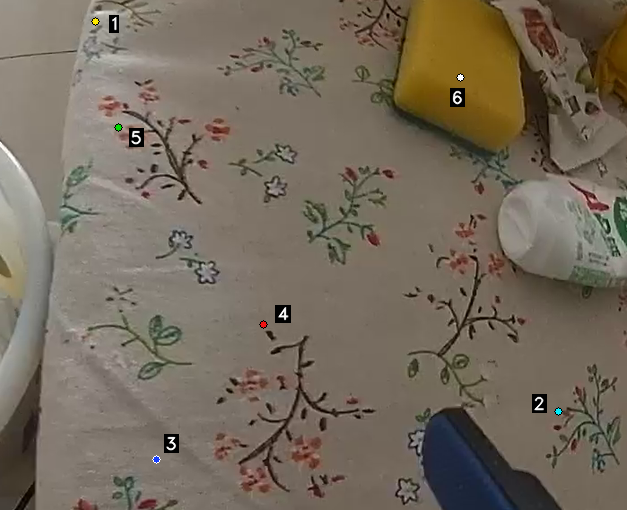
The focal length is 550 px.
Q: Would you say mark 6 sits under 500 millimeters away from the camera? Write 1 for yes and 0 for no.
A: 1
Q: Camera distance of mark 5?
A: Looks like 206 millimeters.
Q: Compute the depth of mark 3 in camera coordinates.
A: The depth is 160 millimeters.
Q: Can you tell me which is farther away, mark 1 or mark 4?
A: The farther one is mark 1.
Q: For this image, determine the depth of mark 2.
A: That's 212 millimeters.
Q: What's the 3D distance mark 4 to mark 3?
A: I'd say 59 millimeters.
